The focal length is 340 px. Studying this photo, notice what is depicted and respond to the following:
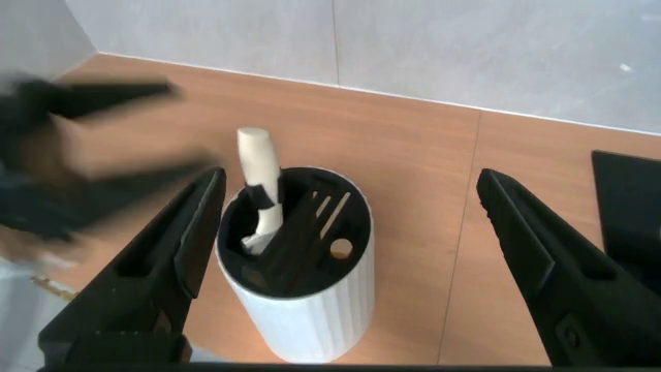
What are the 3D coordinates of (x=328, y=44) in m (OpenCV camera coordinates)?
(0.002, -0.298, 0.708)

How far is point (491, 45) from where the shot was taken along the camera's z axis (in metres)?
0.59

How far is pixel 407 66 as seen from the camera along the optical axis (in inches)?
26.64

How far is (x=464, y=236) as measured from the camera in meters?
0.54

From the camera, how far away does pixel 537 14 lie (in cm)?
52.9

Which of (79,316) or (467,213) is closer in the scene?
(79,316)

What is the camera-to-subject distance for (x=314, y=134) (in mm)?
723

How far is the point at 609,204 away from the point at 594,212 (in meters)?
0.03

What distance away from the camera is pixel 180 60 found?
0.91 m

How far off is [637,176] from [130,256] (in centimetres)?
76.8

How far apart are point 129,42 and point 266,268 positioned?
3.055ft

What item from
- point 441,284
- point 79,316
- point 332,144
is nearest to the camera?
point 79,316

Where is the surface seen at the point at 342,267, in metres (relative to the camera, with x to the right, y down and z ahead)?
(0.013, 0.074, 0.304)

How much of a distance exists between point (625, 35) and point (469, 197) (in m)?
0.34

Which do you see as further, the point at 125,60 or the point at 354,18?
the point at 125,60

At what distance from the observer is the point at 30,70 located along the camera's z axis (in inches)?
33.22

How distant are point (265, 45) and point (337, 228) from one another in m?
0.59

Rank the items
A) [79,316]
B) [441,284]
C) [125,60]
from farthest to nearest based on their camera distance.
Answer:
1. [125,60]
2. [441,284]
3. [79,316]

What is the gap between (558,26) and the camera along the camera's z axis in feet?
1.74

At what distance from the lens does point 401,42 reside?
645 mm

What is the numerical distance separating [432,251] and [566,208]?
245 mm

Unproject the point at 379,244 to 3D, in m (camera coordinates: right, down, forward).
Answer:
(0.083, 0.094, 0.537)

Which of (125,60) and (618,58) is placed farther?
(125,60)
